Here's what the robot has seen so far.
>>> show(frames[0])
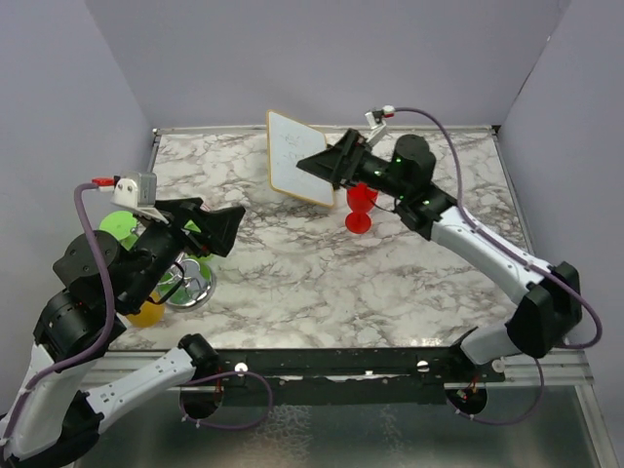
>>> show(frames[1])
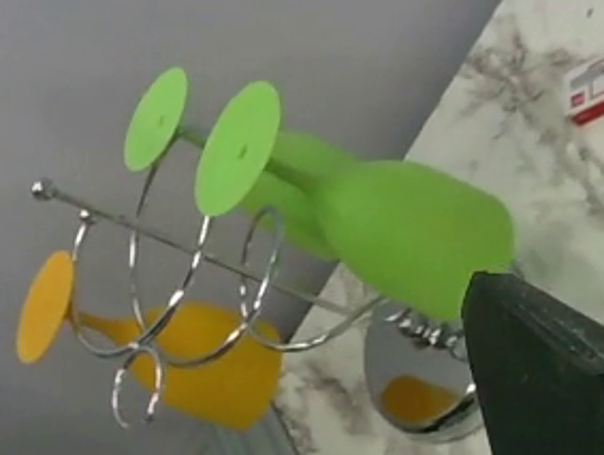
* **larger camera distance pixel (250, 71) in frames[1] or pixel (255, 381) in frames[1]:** Pixel (250, 71) in frames[1]
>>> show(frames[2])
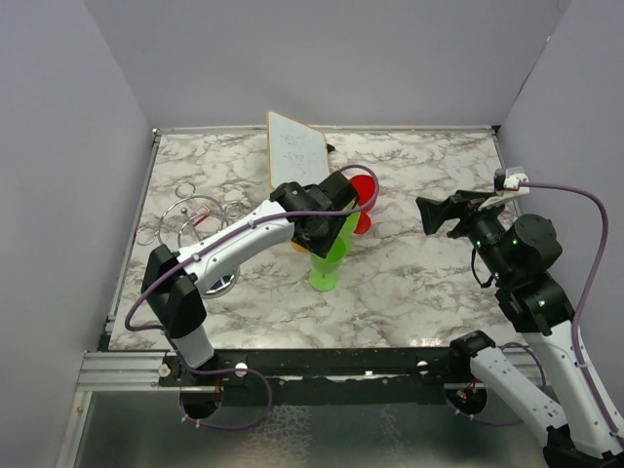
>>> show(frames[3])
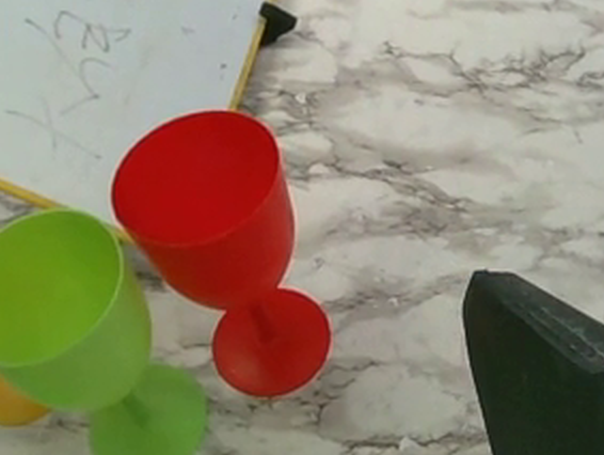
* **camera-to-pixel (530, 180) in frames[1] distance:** 0.60 metres
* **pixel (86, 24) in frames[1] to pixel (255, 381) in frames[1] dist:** 0.30 metres
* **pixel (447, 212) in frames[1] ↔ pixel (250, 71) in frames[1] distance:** 0.29 metres
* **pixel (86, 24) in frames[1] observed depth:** 0.63 metres
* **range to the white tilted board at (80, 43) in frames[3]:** 0.59 metres
